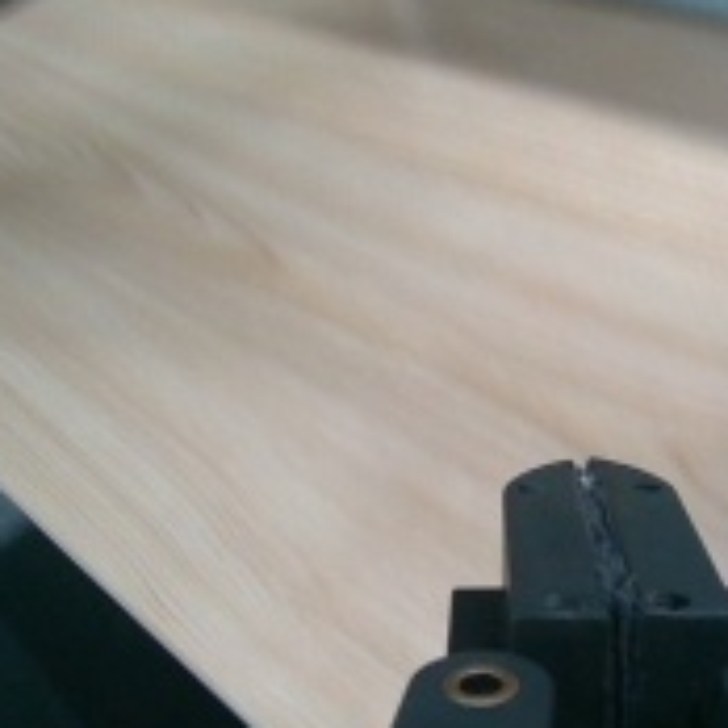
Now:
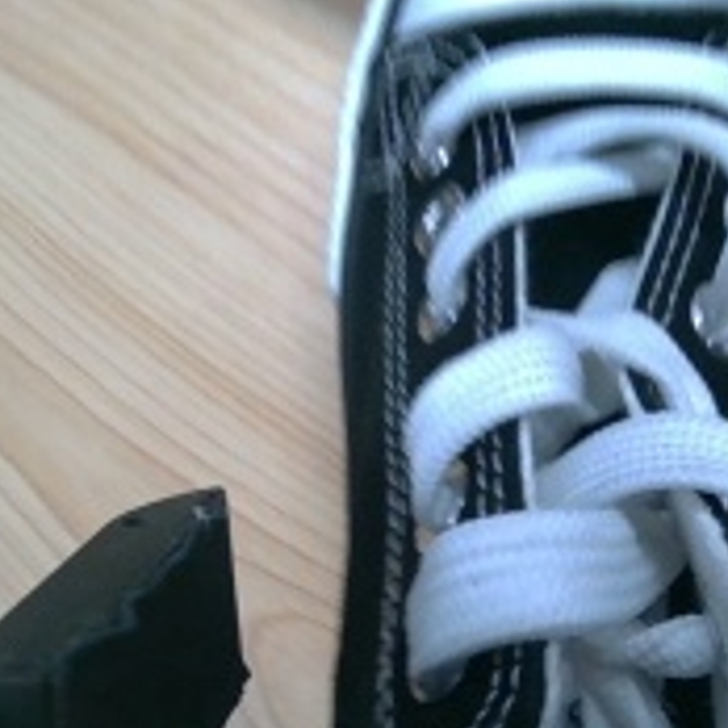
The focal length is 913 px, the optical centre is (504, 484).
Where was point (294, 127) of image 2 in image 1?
[725, 199]
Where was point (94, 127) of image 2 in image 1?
[550, 210]
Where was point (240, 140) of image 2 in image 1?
[681, 209]
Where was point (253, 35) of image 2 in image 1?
[672, 152]
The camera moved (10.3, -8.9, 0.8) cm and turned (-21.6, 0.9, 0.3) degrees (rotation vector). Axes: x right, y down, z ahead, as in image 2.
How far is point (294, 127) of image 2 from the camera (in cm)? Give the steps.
In image 1: (725, 199)
Lens distortion: small
Corrected for the turn = (725, 199) rotated by (21.6, -0.9, -0.3) degrees = (755, -253)
Parallax in x = 755 - 294 = 461 px
Pixels from centre = 755 - 504 = 251 px
Depth = (focal length * move right - pixels from centre * move ahead) / parallax = (913 * 10.3 - 251 * 0.8) / 461 = (9403.9 - 200.8) / 461 = 9203.1 / 461 = 20.0 cm
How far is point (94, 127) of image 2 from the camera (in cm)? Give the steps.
In image 1: (550, 210)
Lens distortion: small
Corrected for the turn = (550, 210) rotated by (21.6, -0.9, -0.3) degrees = (541, -237)
Parallax in x = 541 - 94 = 447 px
Pixels from centre = 541 - 504 = 37 px
Depth = (focal length * move right - pixels from centre * move ahead) / parallax = (913 * 10.3 - 37 * 0.8) / 447 = (9403.9 - 29.6) / 447 = 9374.3 / 447 = 21.0 cm
